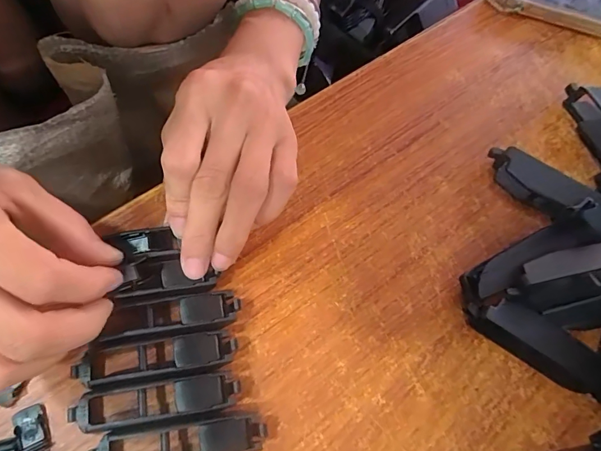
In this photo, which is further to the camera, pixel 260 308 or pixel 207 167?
pixel 260 308

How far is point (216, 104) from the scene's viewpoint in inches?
7.30

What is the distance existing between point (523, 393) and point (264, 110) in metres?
0.187

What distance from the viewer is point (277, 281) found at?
8.63 inches

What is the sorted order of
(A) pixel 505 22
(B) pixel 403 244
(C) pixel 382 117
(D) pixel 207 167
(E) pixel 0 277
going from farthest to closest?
(A) pixel 505 22, (C) pixel 382 117, (B) pixel 403 244, (D) pixel 207 167, (E) pixel 0 277

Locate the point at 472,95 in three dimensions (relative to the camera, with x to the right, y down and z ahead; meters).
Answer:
(0.113, -0.086, 0.280)

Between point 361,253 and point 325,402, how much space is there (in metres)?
0.078

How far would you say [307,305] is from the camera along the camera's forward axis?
8.52 inches

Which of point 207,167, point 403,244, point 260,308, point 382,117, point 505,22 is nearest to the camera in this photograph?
point 207,167

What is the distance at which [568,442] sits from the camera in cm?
20.6

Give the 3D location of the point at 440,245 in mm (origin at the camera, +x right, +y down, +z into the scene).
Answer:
(78, 11, 237)

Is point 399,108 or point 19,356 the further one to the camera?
point 399,108

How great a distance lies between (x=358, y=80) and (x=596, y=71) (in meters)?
0.166

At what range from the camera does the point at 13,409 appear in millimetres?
183

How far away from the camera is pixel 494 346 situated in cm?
21.9

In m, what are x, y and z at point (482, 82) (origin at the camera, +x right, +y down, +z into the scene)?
(0.122, -0.097, 0.285)

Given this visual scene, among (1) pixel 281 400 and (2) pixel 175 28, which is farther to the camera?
(2) pixel 175 28

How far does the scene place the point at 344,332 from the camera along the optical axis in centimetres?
21.3

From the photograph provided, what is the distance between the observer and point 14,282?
13.8 centimetres

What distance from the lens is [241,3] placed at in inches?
10.95

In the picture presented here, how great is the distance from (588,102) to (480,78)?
6.5 cm

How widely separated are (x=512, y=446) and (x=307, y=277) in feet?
0.400

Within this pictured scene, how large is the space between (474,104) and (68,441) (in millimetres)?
297
